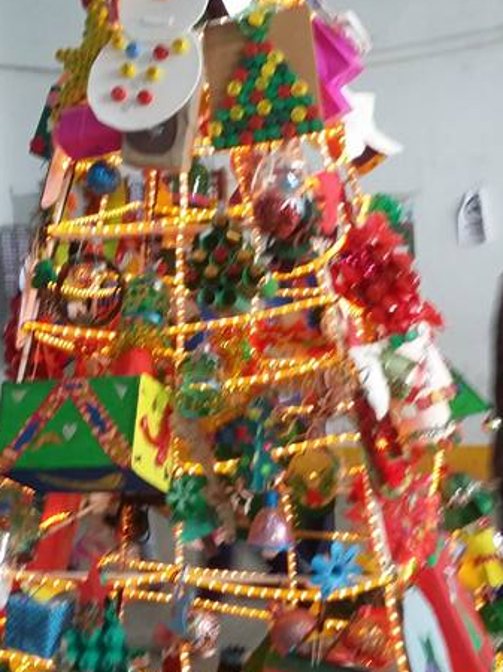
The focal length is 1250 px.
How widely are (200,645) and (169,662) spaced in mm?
84

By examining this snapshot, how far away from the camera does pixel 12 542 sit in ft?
8.26

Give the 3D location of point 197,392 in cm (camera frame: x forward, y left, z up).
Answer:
(243, 10, -11)

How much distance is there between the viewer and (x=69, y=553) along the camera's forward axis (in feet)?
8.52

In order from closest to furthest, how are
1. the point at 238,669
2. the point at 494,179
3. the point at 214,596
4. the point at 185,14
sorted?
the point at 185,14, the point at 238,669, the point at 214,596, the point at 494,179

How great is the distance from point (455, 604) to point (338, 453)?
0.37 m

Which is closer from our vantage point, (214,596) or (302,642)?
(302,642)

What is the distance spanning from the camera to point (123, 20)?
2381 millimetres

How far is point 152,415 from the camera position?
2332mm

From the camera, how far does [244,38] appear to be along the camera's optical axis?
2.36 meters

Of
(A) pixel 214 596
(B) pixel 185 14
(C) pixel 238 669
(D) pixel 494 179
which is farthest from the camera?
(D) pixel 494 179

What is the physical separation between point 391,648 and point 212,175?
1096 millimetres

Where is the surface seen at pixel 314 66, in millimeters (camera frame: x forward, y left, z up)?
(2327, -117, 504)

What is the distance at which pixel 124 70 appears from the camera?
2350 mm

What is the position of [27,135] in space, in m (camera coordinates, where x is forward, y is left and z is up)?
(6.99, 1.26, 1.13)

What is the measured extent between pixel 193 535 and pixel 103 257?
0.64 meters

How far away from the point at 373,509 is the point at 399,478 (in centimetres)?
8

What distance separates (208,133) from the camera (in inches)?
98.5

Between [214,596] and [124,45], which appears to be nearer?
[124,45]

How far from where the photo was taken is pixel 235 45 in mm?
2363

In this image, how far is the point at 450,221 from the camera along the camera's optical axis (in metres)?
6.45

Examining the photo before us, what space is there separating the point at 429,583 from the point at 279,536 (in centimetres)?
31

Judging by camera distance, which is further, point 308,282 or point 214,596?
point 214,596
